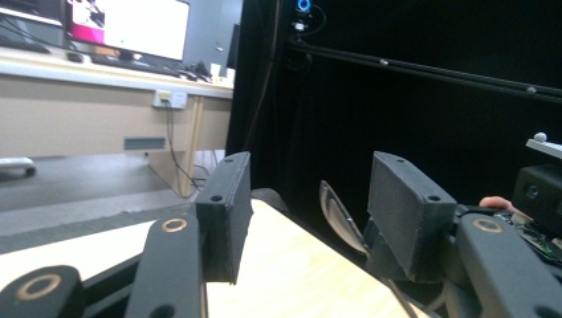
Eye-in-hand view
**Question:** What is the depth value of the surface at [292, 17] in cm? Tell me briefly.
**Answer:** Roughly 143.5 cm.

**Question:** Tell me how far into the scene the surface at [532, 211] sits, measured from the camera. (in cm) Tell me briefly.
**Answer:** Looks like 18.0 cm.

**Question:** Of the two, the surface at [500, 121] and the surface at [412, 19], which one is farther back? Tell me briefly.
**Answer:** I'd go with the surface at [412, 19].

**Question:** Estimate how far the surface at [500, 121] lies from the surface at [456, 137] in the physical scene. (in cm) Tell me briefly.
**Answer:** That's roughly 14.2 cm.

**Question:** how far is it the surface at [300, 52] to the surface at [532, 211]
(in cm) Tell me briefly.
**Answer:** It comes to 143.1 cm.

**Question:** At what distance from the camera does the surface at [479, 198] appear in cm? Tell me briefly.
**Answer:** About 103.5 cm from the camera.

